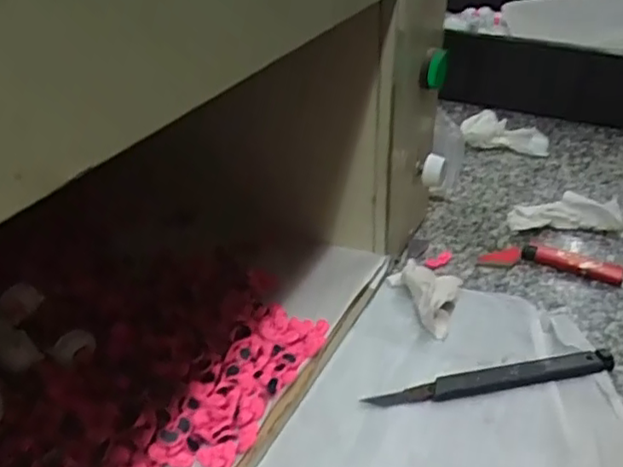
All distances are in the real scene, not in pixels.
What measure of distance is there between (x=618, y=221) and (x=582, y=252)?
6.4cm

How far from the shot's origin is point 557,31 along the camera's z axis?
3.057 feet

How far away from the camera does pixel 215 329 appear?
1.333 feet

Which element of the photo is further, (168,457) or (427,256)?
(427,256)

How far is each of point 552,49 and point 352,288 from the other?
67.5cm

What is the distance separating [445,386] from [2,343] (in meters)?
0.269

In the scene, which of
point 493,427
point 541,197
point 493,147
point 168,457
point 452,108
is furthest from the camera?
point 452,108

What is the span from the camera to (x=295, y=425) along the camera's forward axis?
0.379 metres

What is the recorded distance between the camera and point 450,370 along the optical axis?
0.421 m

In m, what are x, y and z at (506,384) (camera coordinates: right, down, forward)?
(0.123, 0.095, 0.405)

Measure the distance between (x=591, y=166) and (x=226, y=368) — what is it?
570 mm

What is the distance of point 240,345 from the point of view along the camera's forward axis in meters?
0.398

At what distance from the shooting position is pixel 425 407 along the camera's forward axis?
1.275 ft

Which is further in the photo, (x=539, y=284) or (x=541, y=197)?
(x=541, y=197)

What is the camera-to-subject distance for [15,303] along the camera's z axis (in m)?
0.399

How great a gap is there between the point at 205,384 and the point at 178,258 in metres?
0.149

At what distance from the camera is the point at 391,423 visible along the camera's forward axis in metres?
0.379

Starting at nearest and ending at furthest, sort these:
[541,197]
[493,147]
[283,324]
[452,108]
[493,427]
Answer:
[493,427] < [283,324] < [541,197] < [493,147] < [452,108]

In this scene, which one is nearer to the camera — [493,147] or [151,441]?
[151,441]

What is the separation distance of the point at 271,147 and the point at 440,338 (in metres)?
0.251

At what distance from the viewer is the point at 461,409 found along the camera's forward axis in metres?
0.389

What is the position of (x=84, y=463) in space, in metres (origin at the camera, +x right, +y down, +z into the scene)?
(-0.117, 0.119, 0.331)

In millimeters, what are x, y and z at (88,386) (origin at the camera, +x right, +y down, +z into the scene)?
(-125, 86, 360)
